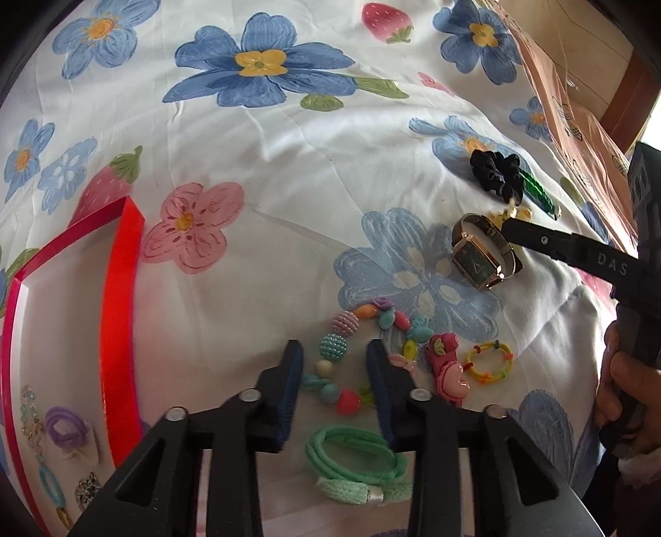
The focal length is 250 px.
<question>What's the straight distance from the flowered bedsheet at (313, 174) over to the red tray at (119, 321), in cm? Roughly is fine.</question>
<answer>About 16cm apart.</answer>
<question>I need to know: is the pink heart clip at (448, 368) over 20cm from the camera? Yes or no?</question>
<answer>No.</answer>
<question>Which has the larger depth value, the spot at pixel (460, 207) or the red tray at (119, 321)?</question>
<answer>The spot at pixel (460, 207) lies farther out.</answer>
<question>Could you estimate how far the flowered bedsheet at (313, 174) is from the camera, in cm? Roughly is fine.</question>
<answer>The depth is 17cm.</answer>
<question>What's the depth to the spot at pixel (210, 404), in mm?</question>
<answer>I'd say 103mm.</answer>
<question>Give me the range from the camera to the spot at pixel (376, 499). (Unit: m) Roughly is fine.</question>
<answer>The depth is 0.07m.</answer>
